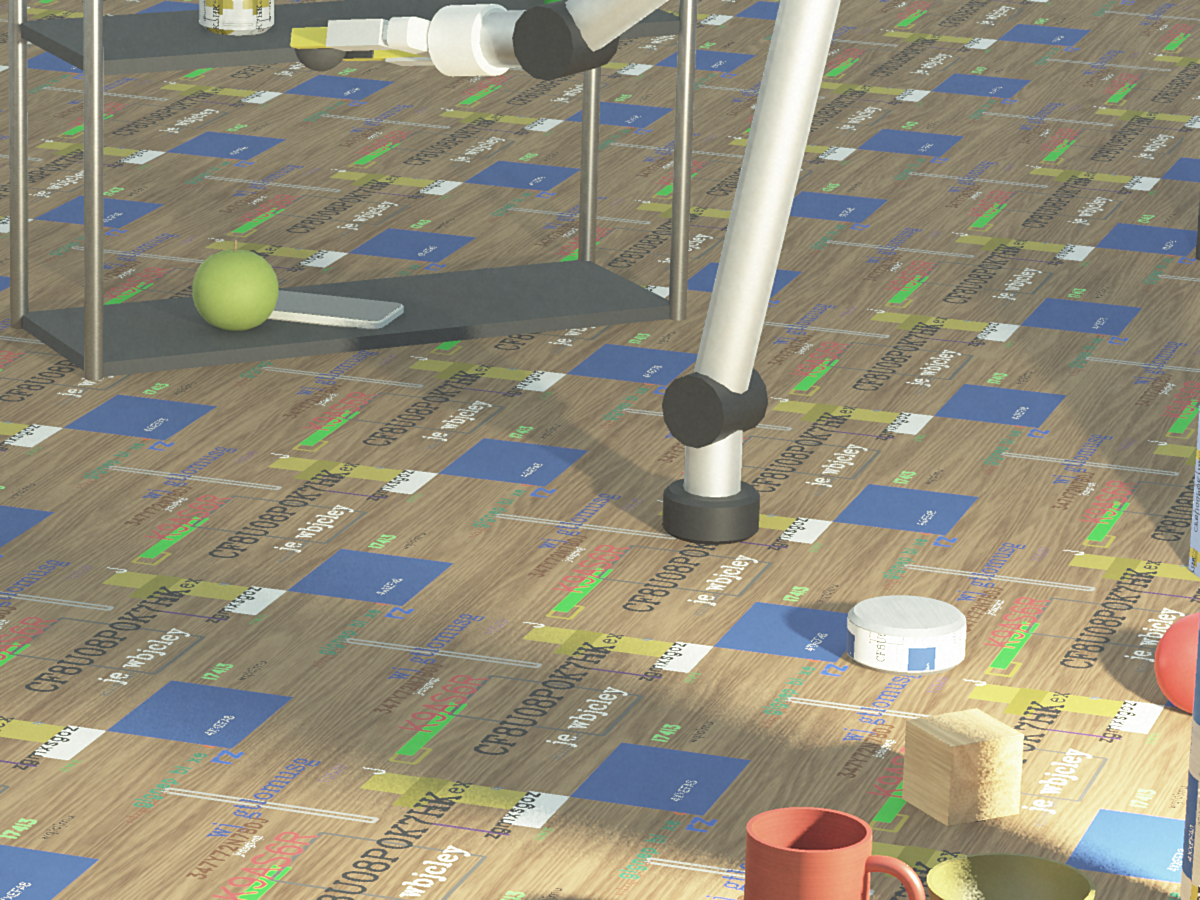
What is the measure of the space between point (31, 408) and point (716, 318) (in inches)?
26.44

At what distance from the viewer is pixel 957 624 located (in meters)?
3.278

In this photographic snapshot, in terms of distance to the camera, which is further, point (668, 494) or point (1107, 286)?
point (1107, 286)

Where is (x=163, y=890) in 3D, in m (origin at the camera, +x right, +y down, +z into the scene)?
(-0.270, 0.272, 2.837)

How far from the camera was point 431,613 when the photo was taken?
337.2 centimetres

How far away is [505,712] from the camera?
3.170 metres

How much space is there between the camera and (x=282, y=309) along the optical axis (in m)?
4.122

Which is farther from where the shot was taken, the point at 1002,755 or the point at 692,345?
the point at 692,345

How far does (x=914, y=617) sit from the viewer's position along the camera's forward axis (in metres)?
3.285

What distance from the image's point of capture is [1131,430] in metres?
3.899

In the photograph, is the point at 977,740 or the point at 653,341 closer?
the point at 977,740

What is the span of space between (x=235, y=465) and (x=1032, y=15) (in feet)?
7.250

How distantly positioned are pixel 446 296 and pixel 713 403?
74.1 centimetres

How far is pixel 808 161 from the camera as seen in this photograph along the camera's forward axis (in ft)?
15.956

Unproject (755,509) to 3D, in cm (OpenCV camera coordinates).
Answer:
(12.1, 4.6, 356.4)

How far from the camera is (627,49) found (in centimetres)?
541.3

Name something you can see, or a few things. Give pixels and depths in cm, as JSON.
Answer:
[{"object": "can", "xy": [906, 635], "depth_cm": 325.7}]

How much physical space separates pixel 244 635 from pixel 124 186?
1425 millimetres
